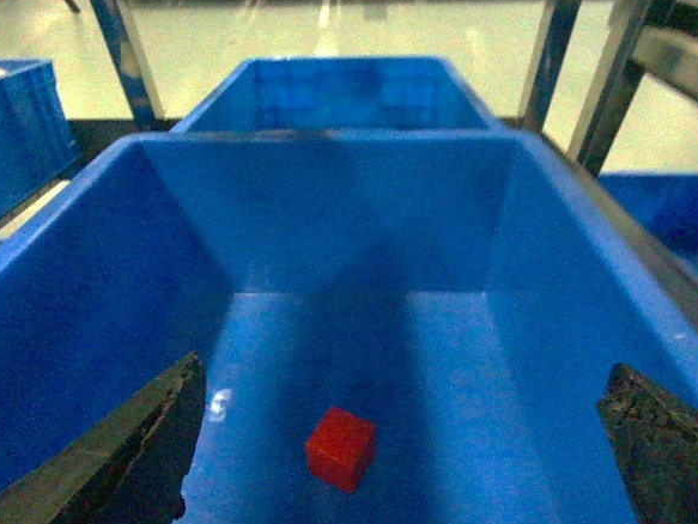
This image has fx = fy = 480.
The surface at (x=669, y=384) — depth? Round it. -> approximately 19 centimetres
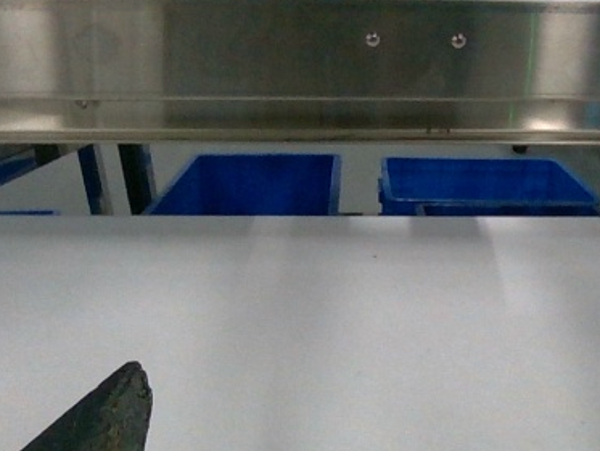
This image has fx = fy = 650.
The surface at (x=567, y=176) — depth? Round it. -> approximately 130 centimetres
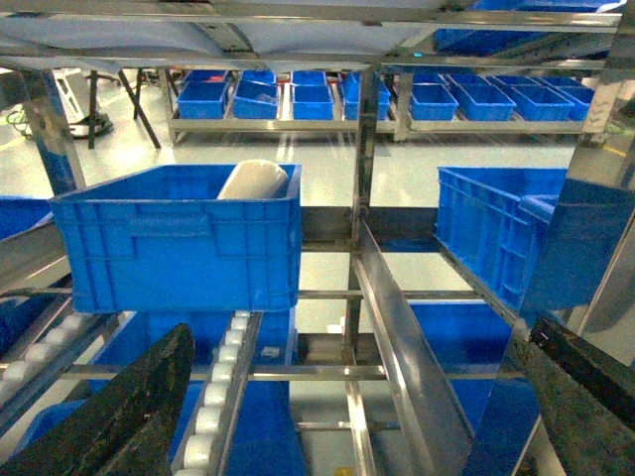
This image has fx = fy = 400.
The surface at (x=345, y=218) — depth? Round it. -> approximately 97 centimetres
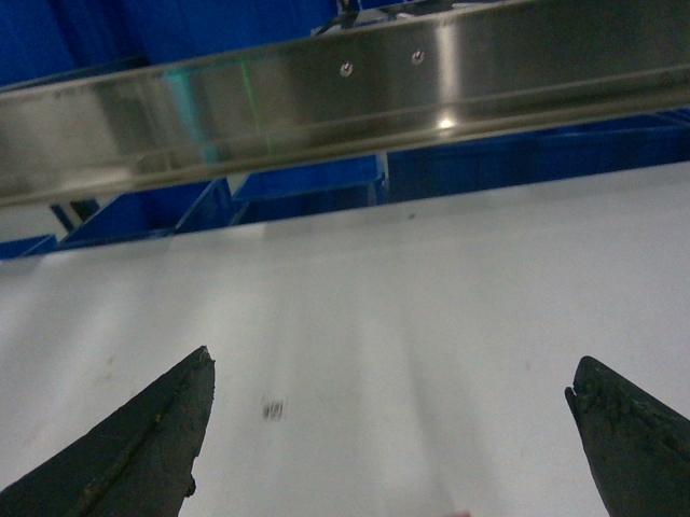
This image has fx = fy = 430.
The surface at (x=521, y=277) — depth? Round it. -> approximately 35 centimetres
